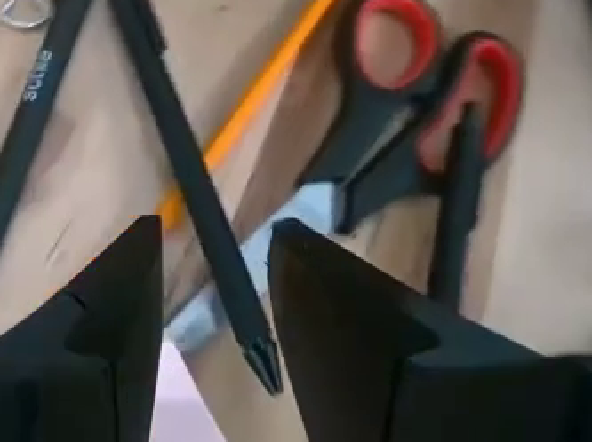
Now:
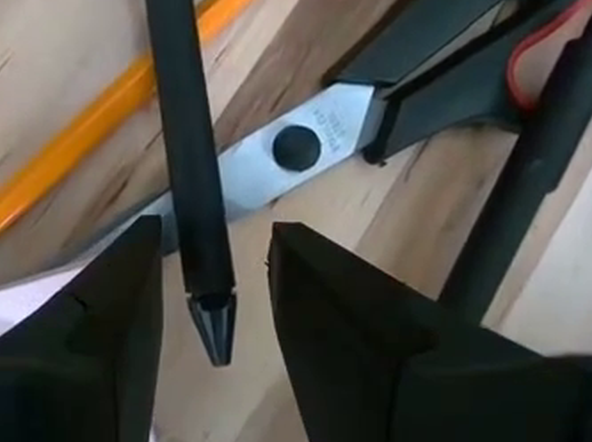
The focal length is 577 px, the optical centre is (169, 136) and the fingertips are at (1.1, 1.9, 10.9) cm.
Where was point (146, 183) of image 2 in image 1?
[192, 279]
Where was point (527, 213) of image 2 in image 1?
[460, 250]
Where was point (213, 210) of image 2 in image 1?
[243, 278]
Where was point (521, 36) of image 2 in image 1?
[422, 128]
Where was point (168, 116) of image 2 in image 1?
[197, 219]
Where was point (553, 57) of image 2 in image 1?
[446, 138]
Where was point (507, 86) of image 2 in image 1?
[422, 164]
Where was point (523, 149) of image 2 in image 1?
[446, 206]
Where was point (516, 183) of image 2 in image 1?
[447, 231]
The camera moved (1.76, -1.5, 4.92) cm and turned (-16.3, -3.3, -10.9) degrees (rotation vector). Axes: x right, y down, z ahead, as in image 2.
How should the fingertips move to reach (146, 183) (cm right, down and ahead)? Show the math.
Match in image 1: (192, 279)
Lens distortion: small
Corrected for the turn = (192, 279) rotated by (16.3, 3.3, 10.9) degrees = (213, 118)
Shift in x = 213 - 146 = 67 px
Pixels from centre = 213 - 169 = 44 px
Depth = (focal length × move right - pixels from centre × move ahead) / shift = (577 × 1.76 - 44 × 4.92) / 67 = (1015.52 - 216.48) / 67 = 799.04 / 67 = 11.9 cm
Right of the camera = (x - centre x) × depth / focal length = (146 - 169) × 11.9 / 577 = -0.5 cm
Down from the camera = (y - centre y) × depth / focal length = (183 - 136) × 11.9 / 577 = 1.0 cm
Offset = (right, down, depth) - fingertips = (-0.5, 1.0, 11.9) - (1.1, 1.9, 10.9) = (-1.6, -0.9, 1.0) cm
Would the fingertips close on that exact spot? maybe
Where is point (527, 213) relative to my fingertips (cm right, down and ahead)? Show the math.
Match in image 1: (460, 250)
Lens distortion: small
Corrected for the turn = (460, 250) rotated by (16.3, 3.3, 10.9) degrees = (482, 142)
Shift in y = 142 - 213 = -71 px
Pixels from centre = 142 - 136 = 6 px
Depth = (focal length × move down - pixels from centre × move ahead) / shift = (577 × (-1.5) - 6 × 4.92) / (-71) = (-865.5 - 29.52) / (-71) = -895.02 / (-71) = 12.6 cm
Right of the camera = (x - centre x) × depth / focal length = (527 - 169) × 12.6 / 577 = 7.8 cm
Down from the camera = (y - centre y) × depth / focal length = (213 - 136) × 12.6 / 577 = 1.7 cm
Offset = (right, down, depth) - fingertips = (7.8, 1.7, 12.6) - (1.1, 1.9, 10.9) = (6.7, -0.2, 1.7) cm
Would the fingertips close on that exact spot? no
